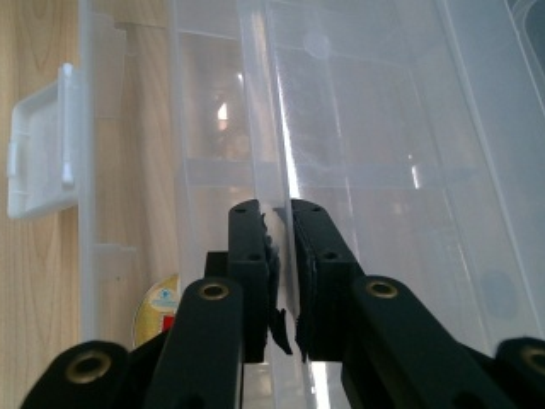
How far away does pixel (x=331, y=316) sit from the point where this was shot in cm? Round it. 8 centimeters
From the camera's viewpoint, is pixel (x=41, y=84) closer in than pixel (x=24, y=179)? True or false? false
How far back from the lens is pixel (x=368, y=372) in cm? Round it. 7 centimeters
